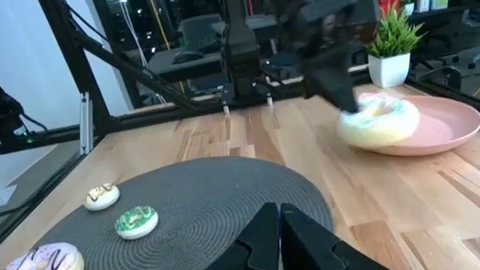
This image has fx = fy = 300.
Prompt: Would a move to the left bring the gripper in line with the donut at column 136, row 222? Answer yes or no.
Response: yes

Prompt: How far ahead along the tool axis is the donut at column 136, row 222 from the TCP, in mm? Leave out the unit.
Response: 219

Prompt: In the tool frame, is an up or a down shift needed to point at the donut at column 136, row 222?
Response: down

